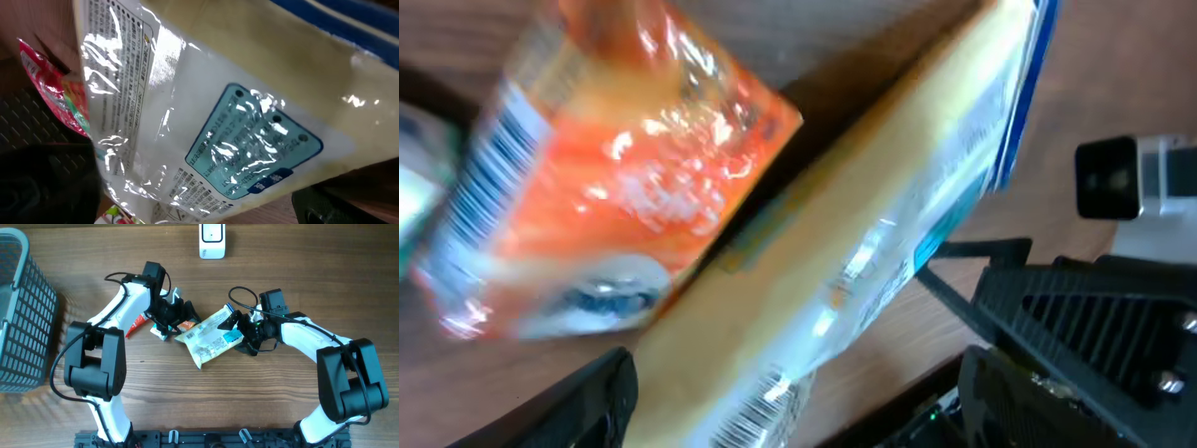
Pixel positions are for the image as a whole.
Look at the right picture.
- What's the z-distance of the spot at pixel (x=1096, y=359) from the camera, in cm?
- Roughly 13.8 centimetres from the viewpoint.
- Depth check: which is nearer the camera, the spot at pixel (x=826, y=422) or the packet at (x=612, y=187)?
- The packet at (x=612, y=187) is closest.
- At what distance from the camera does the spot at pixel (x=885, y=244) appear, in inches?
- About 5.2 inches.
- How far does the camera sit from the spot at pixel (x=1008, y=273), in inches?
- Roughly 5.7 inches from the viewpoint.
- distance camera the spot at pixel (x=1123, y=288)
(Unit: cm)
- Somewhere near 13.5 centimetres.
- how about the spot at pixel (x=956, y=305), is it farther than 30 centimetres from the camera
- no
